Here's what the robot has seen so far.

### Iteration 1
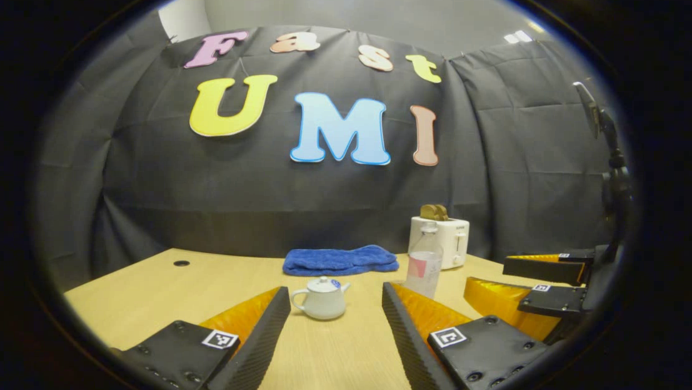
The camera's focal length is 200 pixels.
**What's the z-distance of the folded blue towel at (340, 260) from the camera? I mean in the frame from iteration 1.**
Around 58.0cm.

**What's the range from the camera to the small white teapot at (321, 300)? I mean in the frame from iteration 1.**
Around 30.1cm.


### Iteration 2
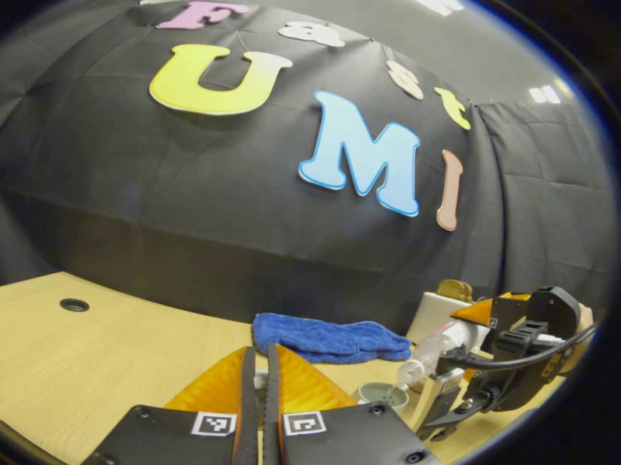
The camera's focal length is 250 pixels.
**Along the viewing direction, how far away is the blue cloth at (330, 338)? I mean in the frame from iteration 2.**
Around 43.9cm.


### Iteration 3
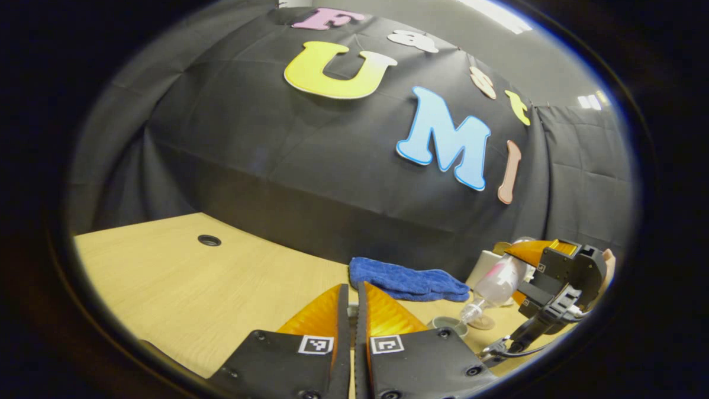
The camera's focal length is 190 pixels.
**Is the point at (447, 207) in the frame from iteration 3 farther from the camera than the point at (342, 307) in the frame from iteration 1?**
Yes.


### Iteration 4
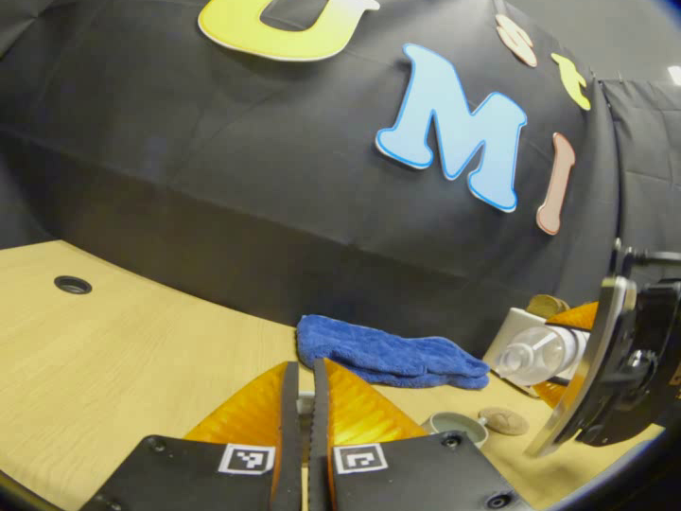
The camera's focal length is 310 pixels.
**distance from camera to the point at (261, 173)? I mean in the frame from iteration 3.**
Around 46.0cm.

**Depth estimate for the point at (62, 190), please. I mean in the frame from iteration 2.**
Around 32.3cm.

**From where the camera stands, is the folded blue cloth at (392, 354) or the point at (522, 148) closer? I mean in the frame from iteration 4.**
The folded blue cloth at (392, 354).

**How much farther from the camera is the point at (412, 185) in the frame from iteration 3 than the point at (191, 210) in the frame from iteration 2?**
8.7cm.

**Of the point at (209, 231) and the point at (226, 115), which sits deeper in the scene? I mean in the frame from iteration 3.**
The point at (226, 115).

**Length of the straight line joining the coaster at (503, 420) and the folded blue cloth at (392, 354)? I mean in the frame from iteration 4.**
Around 22.5cm.

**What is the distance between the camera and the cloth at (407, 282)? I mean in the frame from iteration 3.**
Around 41.1cm.

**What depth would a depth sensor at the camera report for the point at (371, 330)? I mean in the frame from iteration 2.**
Around 54.5cm.

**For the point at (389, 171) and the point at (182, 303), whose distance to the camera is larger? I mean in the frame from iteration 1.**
The point at (389, 171).

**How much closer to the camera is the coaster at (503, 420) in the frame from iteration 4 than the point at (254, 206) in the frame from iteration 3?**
13.7cm.

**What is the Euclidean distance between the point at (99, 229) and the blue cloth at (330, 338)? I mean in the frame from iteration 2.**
Around 55.7cm.

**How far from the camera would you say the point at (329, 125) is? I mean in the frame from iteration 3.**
Around 48.6cm.

